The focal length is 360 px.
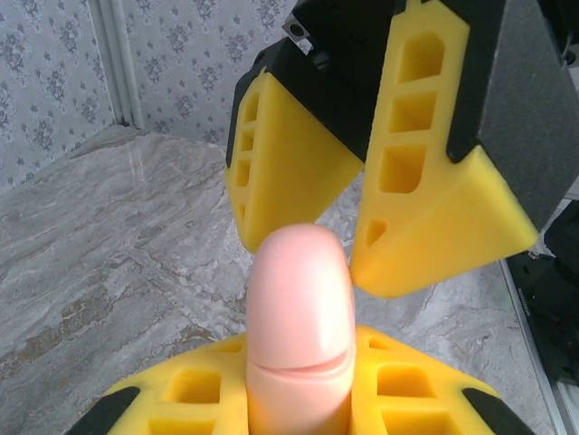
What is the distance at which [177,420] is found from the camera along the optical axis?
0.178 ft

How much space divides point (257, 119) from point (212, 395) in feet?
0.286

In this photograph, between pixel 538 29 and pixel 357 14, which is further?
pixel 357 14

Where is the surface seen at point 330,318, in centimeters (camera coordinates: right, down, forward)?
(0.6, 1.7, 6.1)

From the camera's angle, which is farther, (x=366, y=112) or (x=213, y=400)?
(x=366, y=112)

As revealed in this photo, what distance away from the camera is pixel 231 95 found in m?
0.707

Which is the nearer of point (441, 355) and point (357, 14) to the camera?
point (357, 14)

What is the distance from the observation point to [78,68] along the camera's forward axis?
632 millimetres

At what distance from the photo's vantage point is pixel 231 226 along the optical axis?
1.662 ft

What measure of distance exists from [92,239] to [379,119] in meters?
0.475

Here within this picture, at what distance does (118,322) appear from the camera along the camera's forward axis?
1.217 feet

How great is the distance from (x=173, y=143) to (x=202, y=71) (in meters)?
0.153

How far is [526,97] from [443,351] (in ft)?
1.220

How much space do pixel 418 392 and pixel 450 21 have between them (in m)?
0.072

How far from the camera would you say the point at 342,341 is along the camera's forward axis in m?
0.061

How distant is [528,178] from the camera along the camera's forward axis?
7.4 cm

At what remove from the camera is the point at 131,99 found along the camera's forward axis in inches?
29.42

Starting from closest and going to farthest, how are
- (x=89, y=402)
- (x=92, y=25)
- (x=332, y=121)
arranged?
(x=332, y=121) < (x=89, y=402) < (x=92, y=25)

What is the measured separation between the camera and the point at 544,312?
0.424 meters

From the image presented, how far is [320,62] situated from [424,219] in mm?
93

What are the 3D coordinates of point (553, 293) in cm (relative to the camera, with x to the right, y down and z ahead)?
(30.4, 8.8, 41.1)

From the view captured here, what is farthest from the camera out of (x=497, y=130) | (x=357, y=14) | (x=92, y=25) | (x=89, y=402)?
(x=92, y=25)

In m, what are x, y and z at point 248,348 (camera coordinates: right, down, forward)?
(-0.008, 0.024, 0.064)
